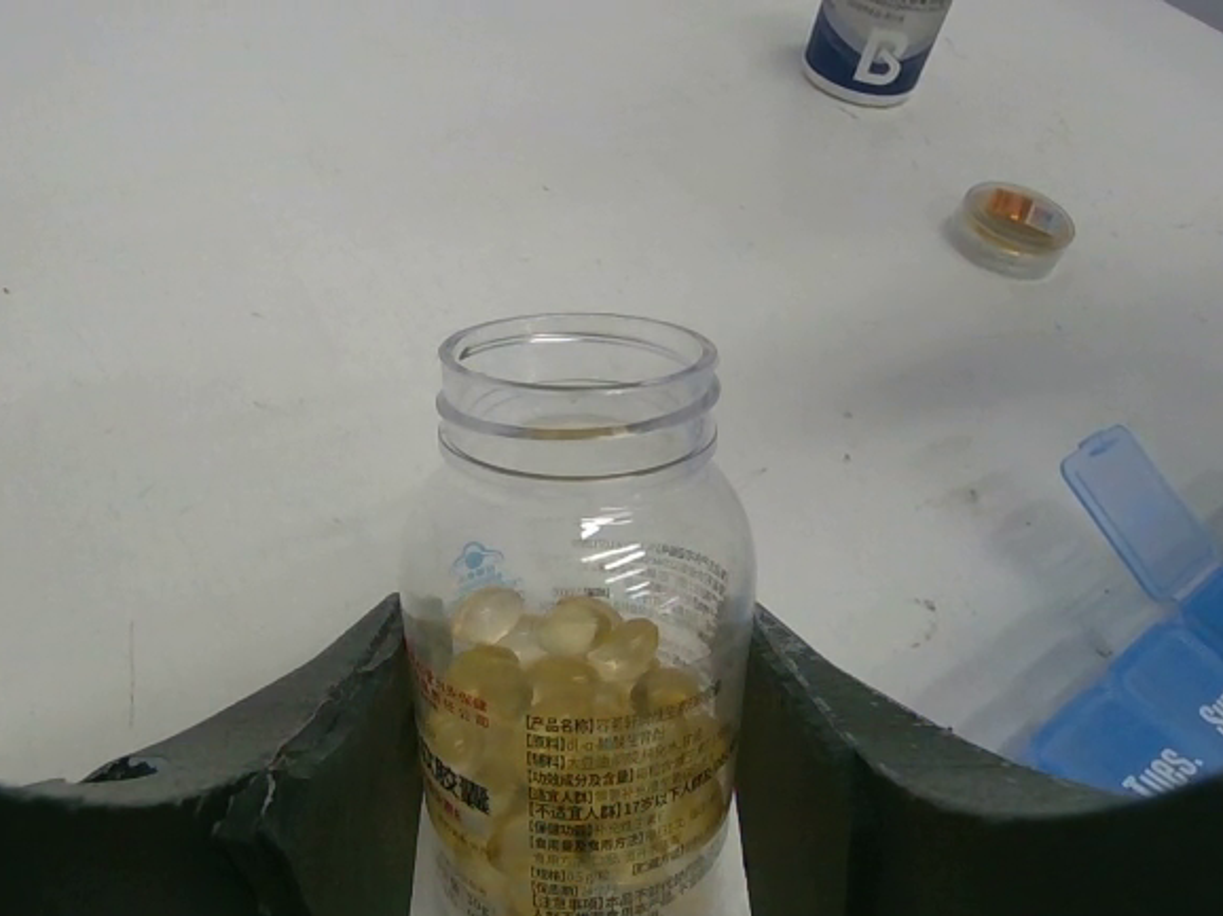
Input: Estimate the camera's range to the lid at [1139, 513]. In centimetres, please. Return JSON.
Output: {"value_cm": 19.2}
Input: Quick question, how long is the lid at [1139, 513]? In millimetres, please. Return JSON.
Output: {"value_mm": 41}
